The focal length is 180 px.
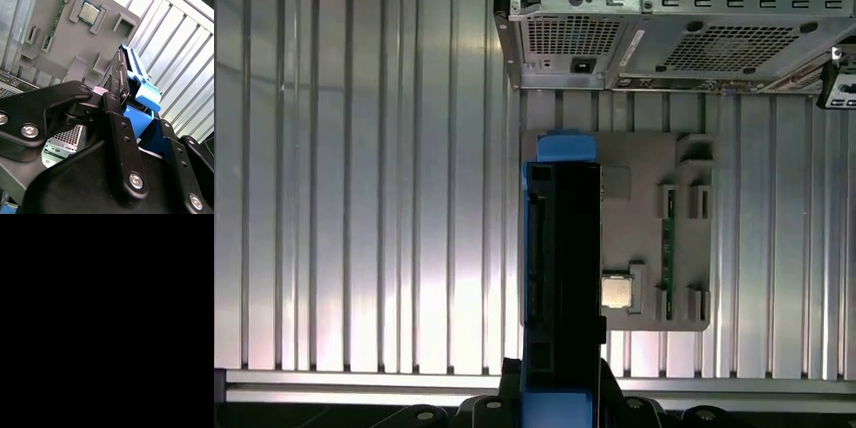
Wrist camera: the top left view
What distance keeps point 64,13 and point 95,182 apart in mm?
389

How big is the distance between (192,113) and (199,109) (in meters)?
0.023

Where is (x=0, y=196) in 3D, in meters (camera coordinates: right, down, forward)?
(-0.310, 0.261, 0.527)

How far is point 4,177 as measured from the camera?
0.210ft

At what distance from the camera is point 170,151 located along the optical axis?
0.300ft

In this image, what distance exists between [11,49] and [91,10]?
0.210 meters

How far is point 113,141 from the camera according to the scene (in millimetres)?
77

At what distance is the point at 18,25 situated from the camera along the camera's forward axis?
1.289 ft

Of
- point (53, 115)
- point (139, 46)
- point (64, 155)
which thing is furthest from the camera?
point (139, 46)

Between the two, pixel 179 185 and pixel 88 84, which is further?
pixel 88 84

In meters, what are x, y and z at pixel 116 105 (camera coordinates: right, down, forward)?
(0.006, -0.001, 0.108)

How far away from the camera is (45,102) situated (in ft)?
0.280

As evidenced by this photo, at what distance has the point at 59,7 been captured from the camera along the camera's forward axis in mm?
348

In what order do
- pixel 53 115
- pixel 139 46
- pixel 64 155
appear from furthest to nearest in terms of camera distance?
pixel 139 46 > pixel 64 155 > pixel 53 115

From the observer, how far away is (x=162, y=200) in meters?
0.068

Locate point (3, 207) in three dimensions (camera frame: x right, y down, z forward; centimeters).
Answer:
(-27.3, 26.5, 47.7)

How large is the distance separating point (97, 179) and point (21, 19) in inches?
16.87

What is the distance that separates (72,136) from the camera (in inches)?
15.61

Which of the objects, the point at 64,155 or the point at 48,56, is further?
the point at 48,56

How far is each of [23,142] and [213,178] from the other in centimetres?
9.4

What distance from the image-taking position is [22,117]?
0.072 metres

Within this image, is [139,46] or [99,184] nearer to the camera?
[99,184]

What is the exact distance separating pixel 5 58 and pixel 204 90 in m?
0.514
